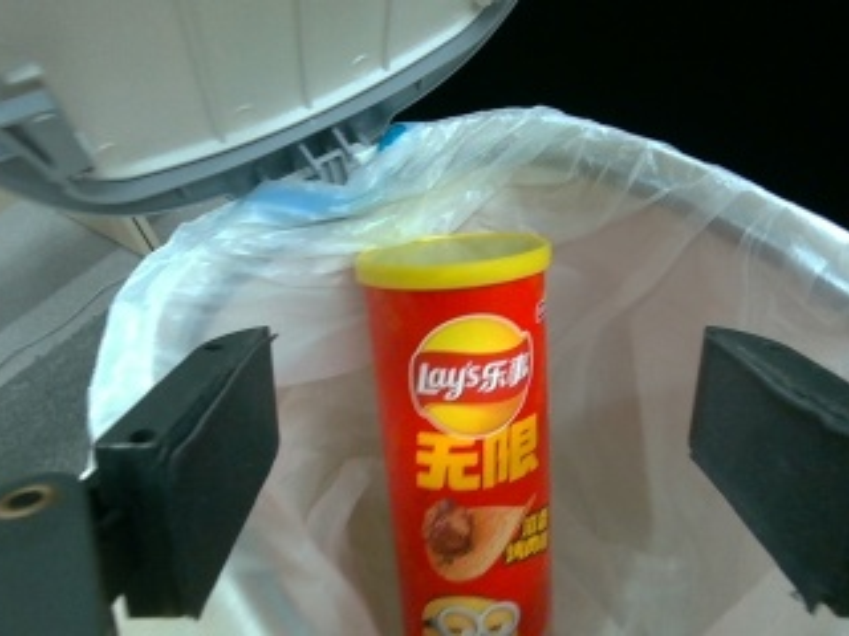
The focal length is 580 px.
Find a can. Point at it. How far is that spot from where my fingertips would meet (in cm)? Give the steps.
Where the fingertips would meet: pixel (487, 356), depth ≈ 11.4 cm
Can: pixel (455, 284), depth ≈ 18.1 cm
Ahead = object depth - fingertip depth = 18.1 - 11.4 = 6.7 cm
Right of the fingertips ≈ -0.4 cm
Down from the fingertips ≈ -1.8 cm
Straight-line distance = sqrt(ahead^2 + right^2 + down^2) = sqrt(6.7^2 + (-0.4)^2 + (-1.8)^2) = 6.9 cm
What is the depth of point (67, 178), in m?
0.154
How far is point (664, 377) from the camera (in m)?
0.250
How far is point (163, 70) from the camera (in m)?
0.155
